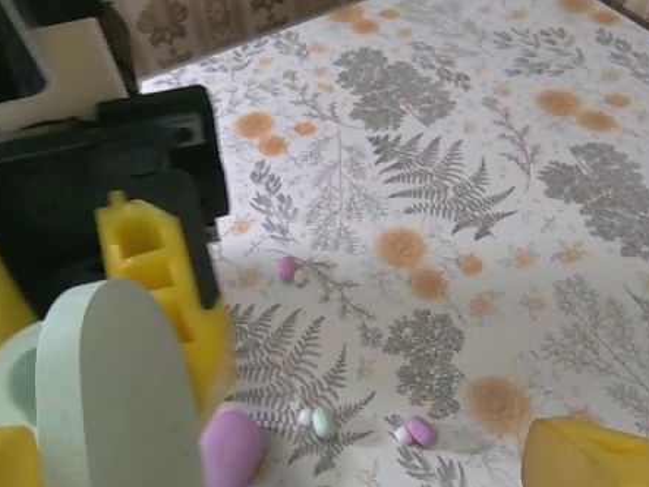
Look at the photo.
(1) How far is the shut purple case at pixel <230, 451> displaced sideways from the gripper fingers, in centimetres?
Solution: Left: 2.8 cm
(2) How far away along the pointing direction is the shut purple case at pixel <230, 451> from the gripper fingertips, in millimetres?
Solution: 204 mm
